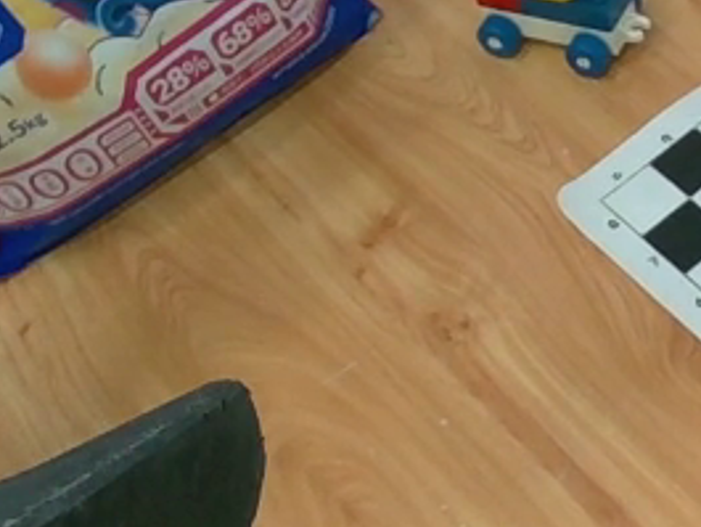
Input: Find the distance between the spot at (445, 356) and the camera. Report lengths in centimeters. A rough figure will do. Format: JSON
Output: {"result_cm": 62}
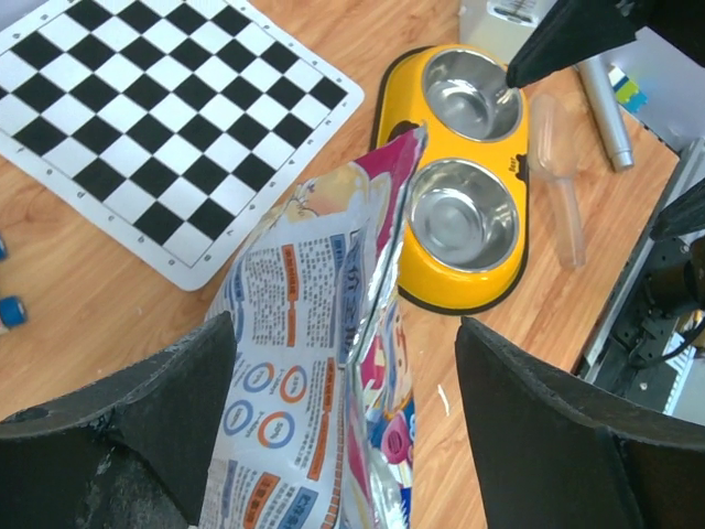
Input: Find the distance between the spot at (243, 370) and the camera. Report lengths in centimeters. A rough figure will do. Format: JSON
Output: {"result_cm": 34}
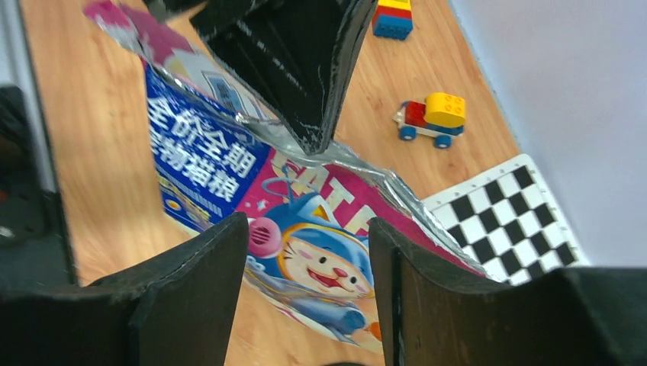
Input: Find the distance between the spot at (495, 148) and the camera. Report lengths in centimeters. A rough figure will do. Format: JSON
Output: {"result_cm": 58}
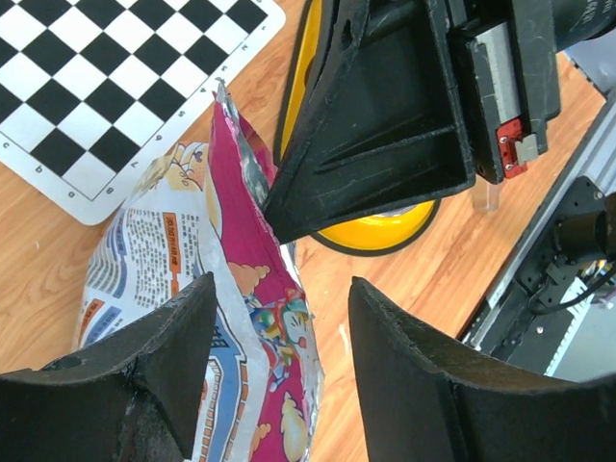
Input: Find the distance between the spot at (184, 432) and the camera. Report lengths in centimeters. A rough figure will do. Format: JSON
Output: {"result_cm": 10}
